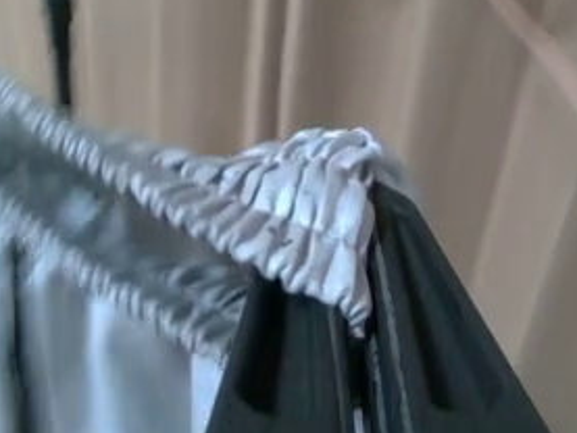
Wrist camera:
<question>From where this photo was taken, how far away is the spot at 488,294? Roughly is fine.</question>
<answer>approx. 32 inches</answer>
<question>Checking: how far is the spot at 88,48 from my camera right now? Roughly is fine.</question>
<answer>approx. 39 inches</answer>
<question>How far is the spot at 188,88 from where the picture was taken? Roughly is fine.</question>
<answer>approx. 37 inches</answer>
